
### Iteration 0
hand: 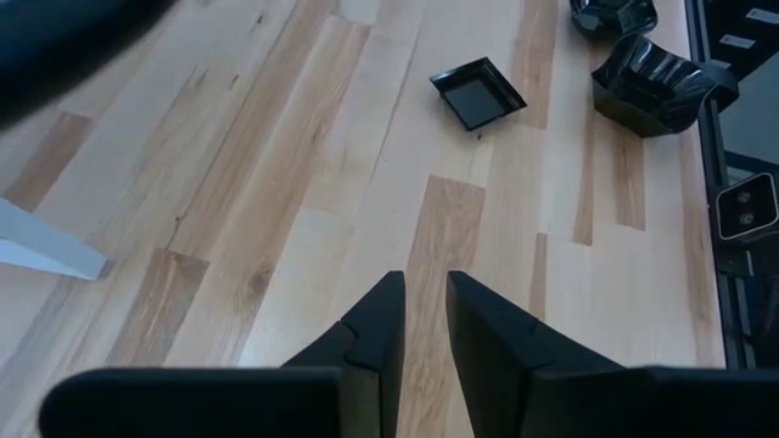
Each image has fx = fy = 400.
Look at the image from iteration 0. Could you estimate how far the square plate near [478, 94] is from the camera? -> ~347 mm
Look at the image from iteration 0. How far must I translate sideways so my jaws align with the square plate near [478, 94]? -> 65 mm to the right

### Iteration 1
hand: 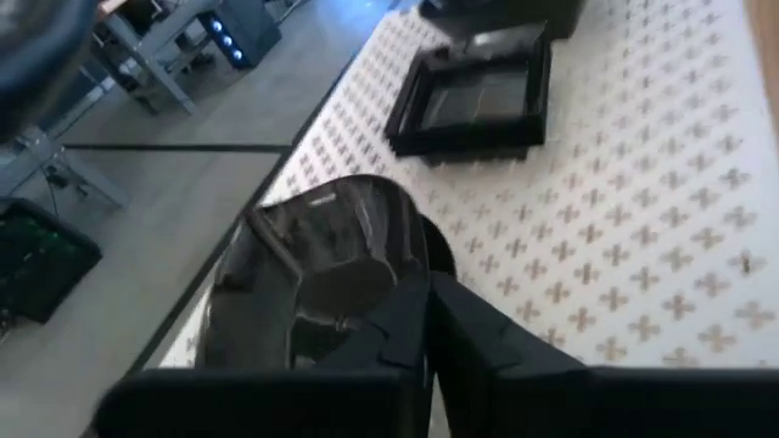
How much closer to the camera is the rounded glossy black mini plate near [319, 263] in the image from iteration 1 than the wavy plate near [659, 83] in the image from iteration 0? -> 210 mm
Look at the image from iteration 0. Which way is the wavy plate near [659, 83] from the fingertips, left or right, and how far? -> 223 mm to the right
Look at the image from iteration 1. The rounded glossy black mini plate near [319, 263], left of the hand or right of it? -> left
